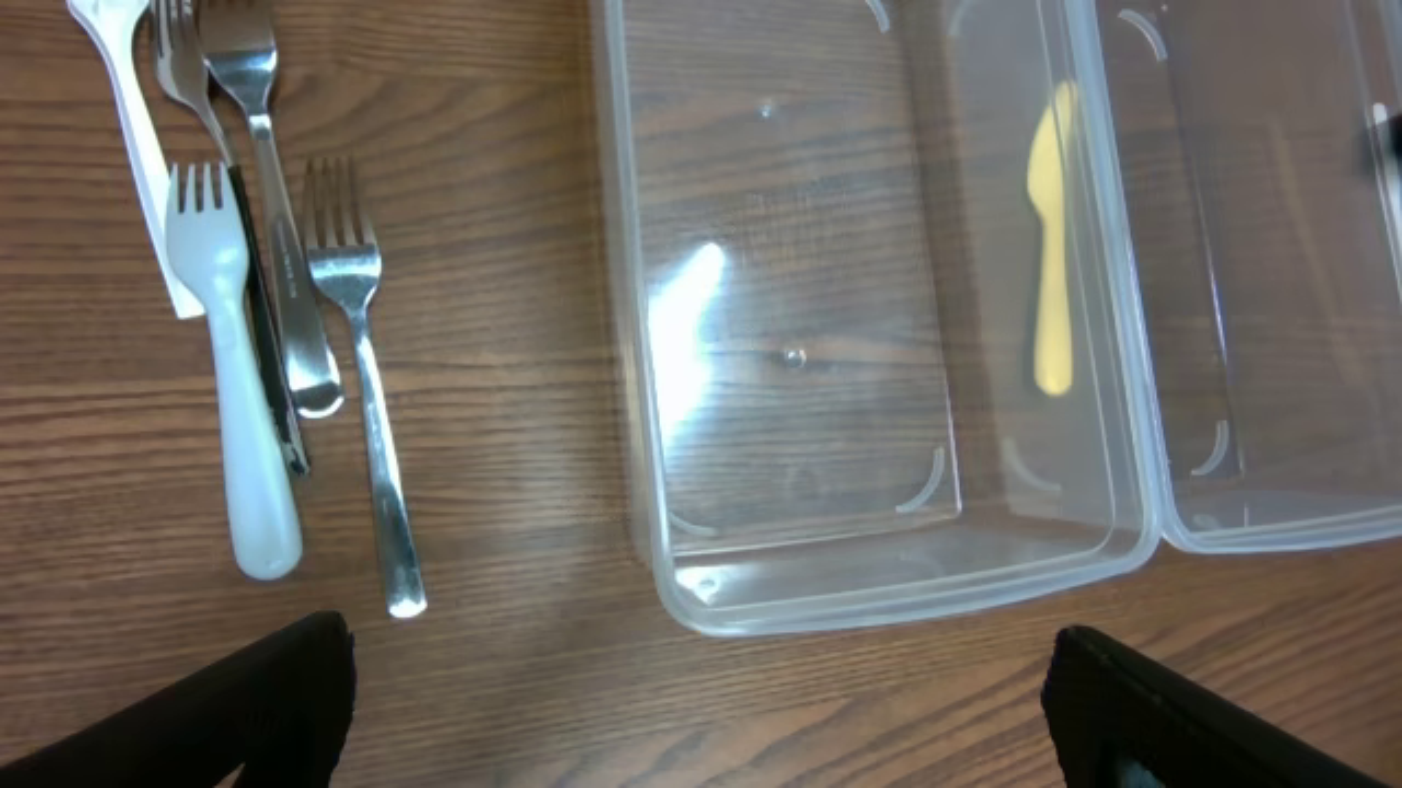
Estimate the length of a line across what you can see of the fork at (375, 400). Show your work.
Physical size ≈ 18.1 cm
Opposite edges: (323, 163), (422, 609)
Size in pixels = √((422 − 323)² + (609 − 163)²) = 457 px
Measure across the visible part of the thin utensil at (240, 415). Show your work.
Physical size ≈ 15.8 cm
Opposite edges: (191, 166), (273, 578)
Size in pixels = √((273 − 191)² + (578 − 166)²) = 420 px
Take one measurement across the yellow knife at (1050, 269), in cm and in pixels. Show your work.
Physical size ≈ 11.9 cm
Opposite edges: (1048, 395), (1053, 104)
Size in pixels = √((1053 − 1048)² + (395 − 104)²) = 291 px
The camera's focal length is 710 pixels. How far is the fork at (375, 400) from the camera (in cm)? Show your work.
Distance from the camera = focal length × physical size ÷ size in pixels = 710 × 18.1 ÷ 457 = 28.1 cm
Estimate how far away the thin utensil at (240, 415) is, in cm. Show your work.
Distance from the camera = focal length × physical size ÷ size in pixels = 710 × 15.8 ÷ 420 = 26.7 cm
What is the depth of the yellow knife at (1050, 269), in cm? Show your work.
Distance from the camera = focal length × physical size ÷ size in pixels = 710 × 11.9 ÷ 291 = 29.0 cm
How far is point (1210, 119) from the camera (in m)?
0.424
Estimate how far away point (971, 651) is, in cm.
33.5
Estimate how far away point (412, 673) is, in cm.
26.8
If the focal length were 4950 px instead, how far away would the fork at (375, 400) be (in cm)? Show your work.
Distance from the camera = focal length × physical size ÷ size in pixels = 4950 × 18.1 ÷ 457 = 196.1 cm
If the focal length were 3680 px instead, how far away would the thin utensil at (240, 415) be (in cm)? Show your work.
Distance from the camera = focal length × physical size ÷ size in pixels = 3680 × 15.8 ÷ 420 = 138.4 cm
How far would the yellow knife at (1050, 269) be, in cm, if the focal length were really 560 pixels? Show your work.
Distance from the camera = focal length × physical size ÷ size in pixels = 560 × 11.9 ÷ 291 = 22.9 cm
